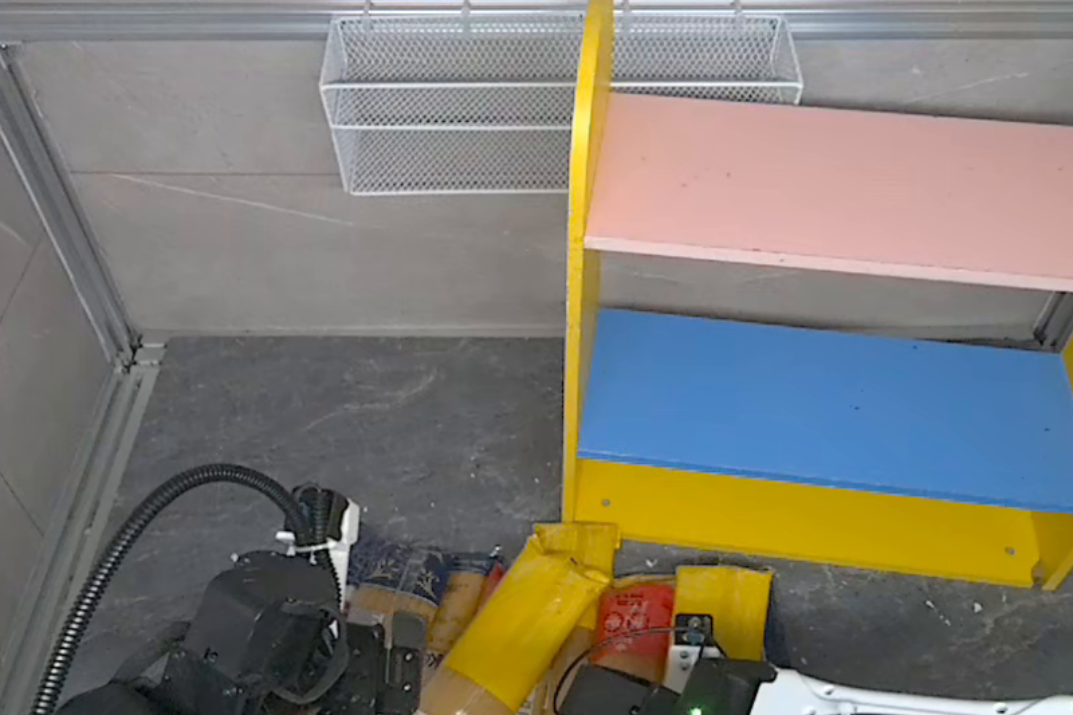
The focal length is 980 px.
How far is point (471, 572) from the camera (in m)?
0.98
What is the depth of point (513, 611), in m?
0.91
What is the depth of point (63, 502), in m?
1.14
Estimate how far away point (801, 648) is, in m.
0.96
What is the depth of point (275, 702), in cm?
54.1
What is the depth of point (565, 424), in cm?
90.9
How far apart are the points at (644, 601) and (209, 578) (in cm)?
50.6
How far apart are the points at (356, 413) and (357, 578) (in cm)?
24.9
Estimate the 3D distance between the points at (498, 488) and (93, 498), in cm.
45.7
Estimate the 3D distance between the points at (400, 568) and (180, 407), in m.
0.39
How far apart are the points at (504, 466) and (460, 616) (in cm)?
21.9
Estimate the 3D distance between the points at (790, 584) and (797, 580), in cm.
1.0
